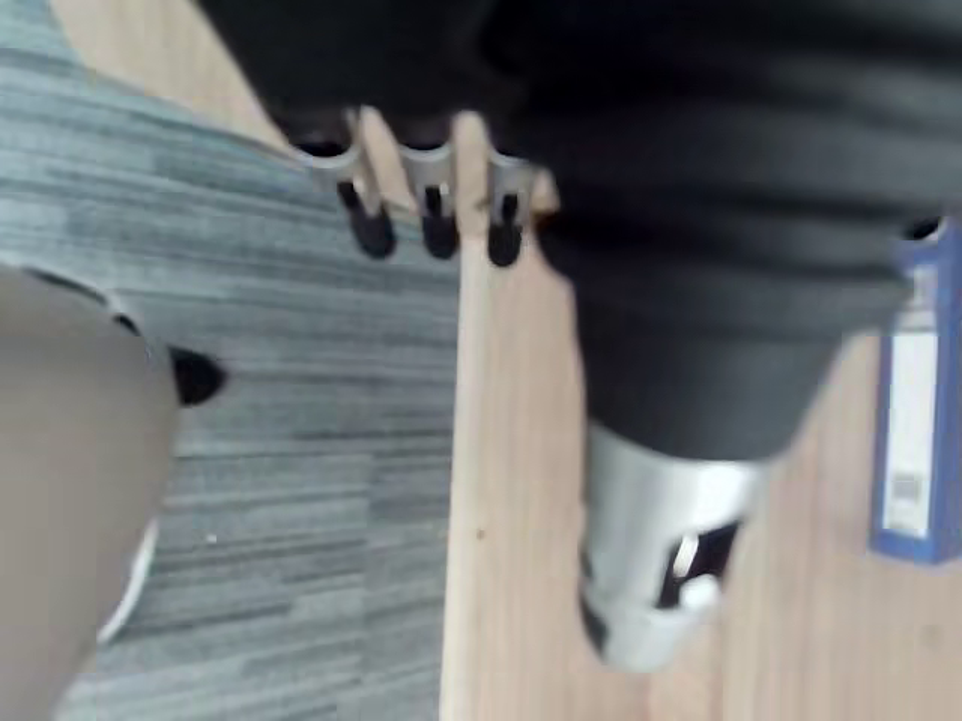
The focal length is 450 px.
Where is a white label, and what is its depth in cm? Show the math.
Position in the image: (913, 349)
Opposite edges: (905, 531), (917, 332)
Size in pixels = √((917 − 905)² + (531 − 332)²) = 199 px
True size ≈ 13.2 cm
Depth = focal length × true size / size in pixels = 450 × 13.2 / 199 = 29.8 cm
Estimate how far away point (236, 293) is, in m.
0.526
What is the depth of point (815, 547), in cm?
29.0
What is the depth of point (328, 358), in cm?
57.2
